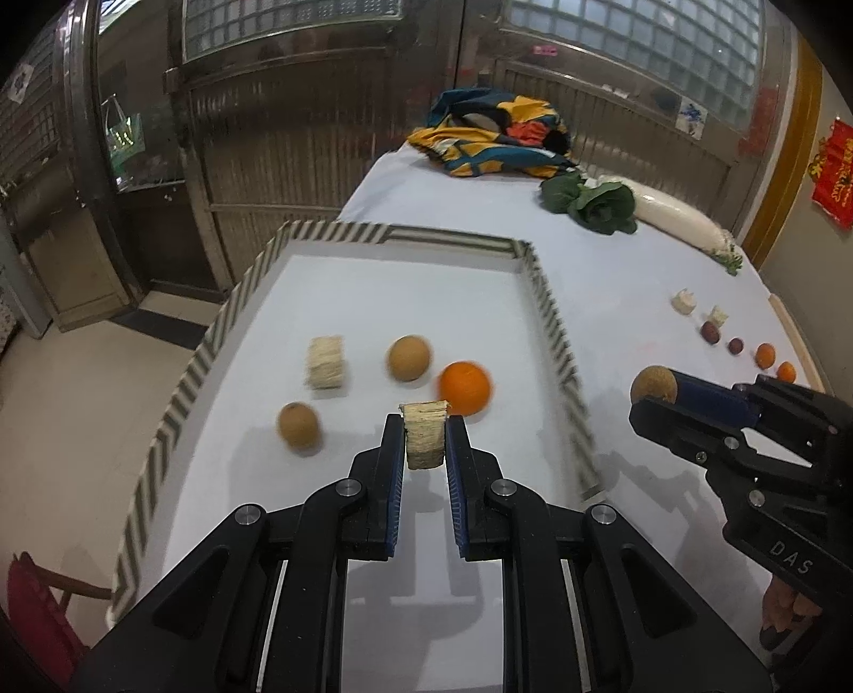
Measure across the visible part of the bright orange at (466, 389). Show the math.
Real span ≈ 3.2 cm
Edge pixels: (437, 389), (493, 389)
Span in pixels = 493 - 437 = 56 px
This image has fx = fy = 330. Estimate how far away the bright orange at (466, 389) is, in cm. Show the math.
Distance from the camera = focal length × real span / span in pixels = 330 × 3.2 / 56 = 18.9 cm
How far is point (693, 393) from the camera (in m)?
0.115
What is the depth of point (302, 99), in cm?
57.6
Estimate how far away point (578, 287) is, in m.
0.298
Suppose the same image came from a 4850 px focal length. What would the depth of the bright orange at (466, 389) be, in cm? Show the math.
Distance from the camera = focal length × real span / span in pixels = 4850 × 3.2 / 56 = 277.1 cm
